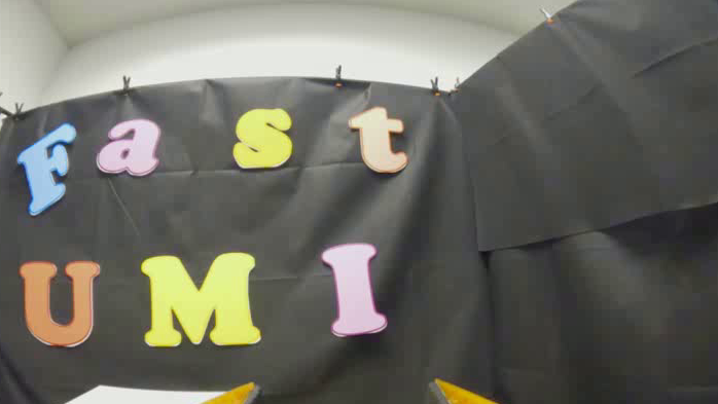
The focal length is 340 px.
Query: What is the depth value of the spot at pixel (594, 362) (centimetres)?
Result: Depth: 57 centimetres.
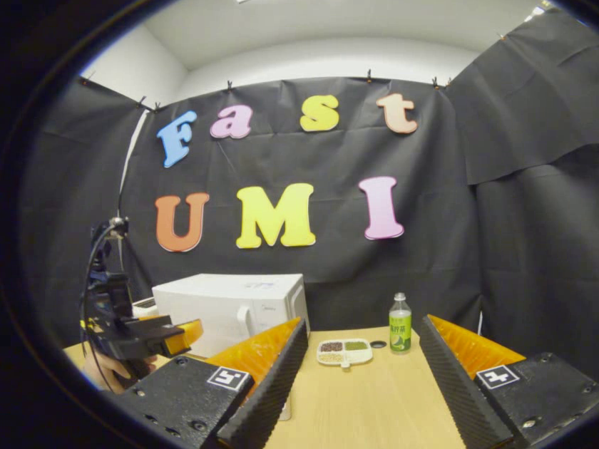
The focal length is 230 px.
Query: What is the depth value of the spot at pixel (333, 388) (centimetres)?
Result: Depth: 40 centimetres.
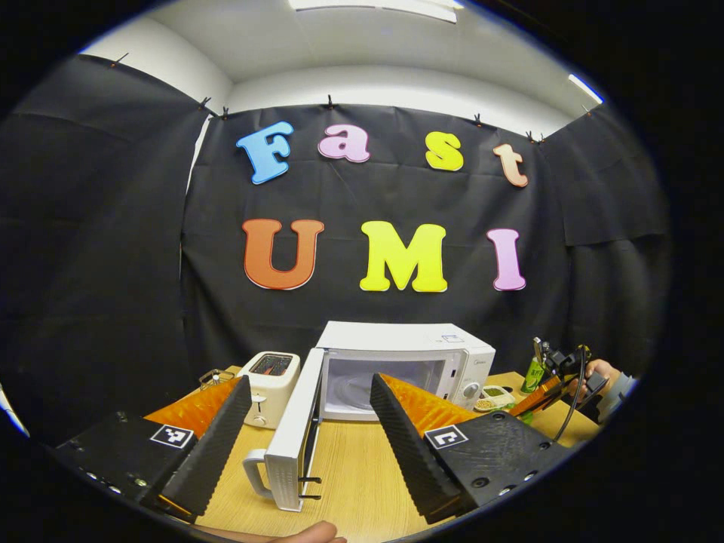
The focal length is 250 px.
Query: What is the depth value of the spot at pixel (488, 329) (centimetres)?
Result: Depth: 92 centimetres.
